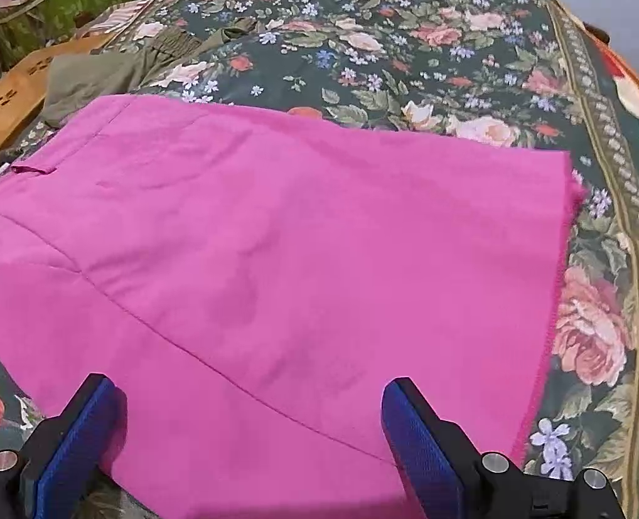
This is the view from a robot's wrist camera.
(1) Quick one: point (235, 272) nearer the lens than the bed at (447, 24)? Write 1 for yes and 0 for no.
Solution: 1
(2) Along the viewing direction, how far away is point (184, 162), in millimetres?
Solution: 184 mm
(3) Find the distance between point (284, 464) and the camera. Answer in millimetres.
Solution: 95 mm
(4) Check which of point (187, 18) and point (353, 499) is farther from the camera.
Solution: point (187, 18)
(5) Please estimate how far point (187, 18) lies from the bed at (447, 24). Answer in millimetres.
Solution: 408 mm
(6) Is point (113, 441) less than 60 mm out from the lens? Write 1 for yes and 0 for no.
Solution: 0
